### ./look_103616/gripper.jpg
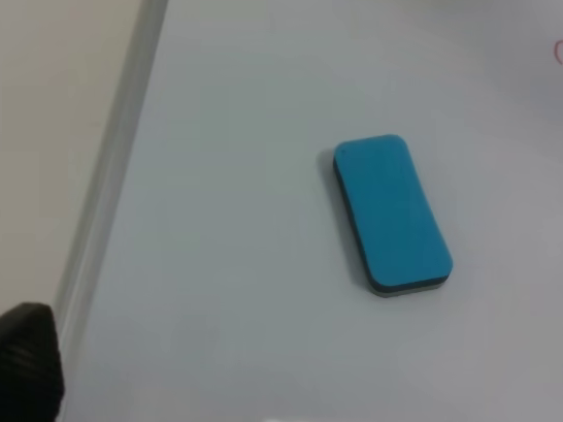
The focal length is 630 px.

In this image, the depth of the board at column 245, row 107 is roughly 18.1 inches.
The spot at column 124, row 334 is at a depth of 15.0 inches.
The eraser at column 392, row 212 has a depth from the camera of 15.7 inches.
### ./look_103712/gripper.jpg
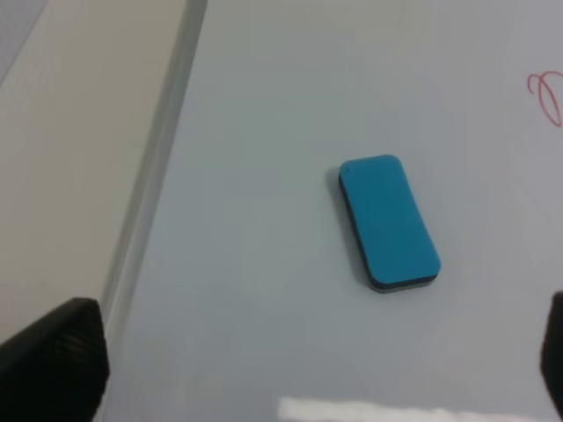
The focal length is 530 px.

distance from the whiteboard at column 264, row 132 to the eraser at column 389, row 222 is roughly 5.4 inches
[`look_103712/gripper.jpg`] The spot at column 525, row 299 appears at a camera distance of 15.0 inches.
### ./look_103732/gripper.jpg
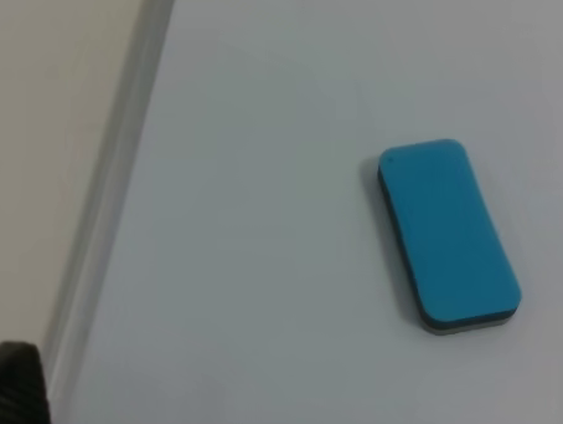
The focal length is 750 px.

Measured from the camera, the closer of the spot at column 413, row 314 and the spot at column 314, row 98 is the spot at column 413, row 314.
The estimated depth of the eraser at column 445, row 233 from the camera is 15.5 inches.
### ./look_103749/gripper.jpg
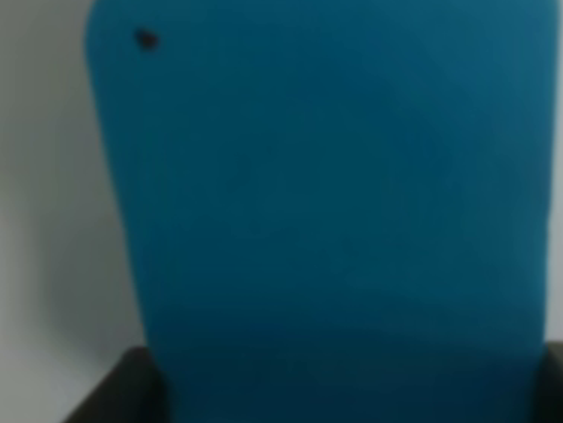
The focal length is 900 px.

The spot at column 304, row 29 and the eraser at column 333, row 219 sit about 0.8 inches from each other.
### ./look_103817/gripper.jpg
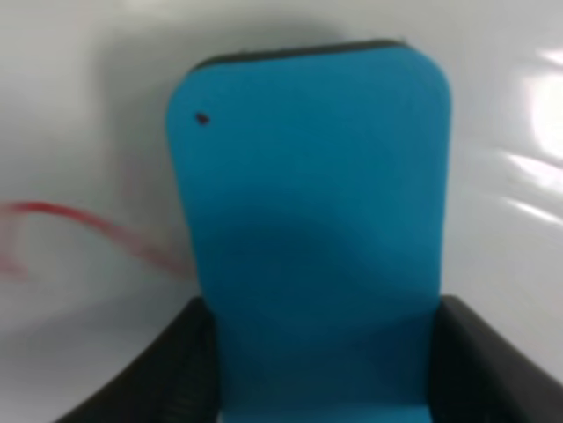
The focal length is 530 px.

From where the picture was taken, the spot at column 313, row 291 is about 4.2 inches away.
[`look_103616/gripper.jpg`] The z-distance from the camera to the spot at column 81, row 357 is 14.7 inches.
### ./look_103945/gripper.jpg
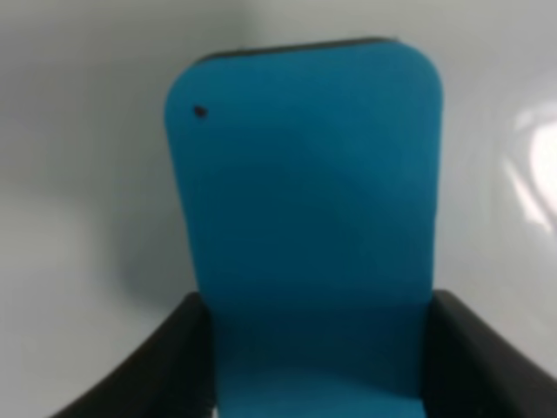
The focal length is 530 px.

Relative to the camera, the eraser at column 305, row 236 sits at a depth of 4.0 inches.
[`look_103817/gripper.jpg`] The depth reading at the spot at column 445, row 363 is 4.1 inches.
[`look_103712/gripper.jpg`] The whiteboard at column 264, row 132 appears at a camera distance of 18.1 inches.
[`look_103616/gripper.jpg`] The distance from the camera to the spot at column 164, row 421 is 13.9 inches.
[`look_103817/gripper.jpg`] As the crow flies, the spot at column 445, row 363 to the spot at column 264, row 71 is 2.5 inches.
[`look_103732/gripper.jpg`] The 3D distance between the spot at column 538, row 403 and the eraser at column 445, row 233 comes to 3.7 inches.
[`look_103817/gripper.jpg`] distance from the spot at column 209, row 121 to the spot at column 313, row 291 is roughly 1.5 inches
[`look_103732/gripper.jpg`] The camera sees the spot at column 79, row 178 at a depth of 17.6 inches.
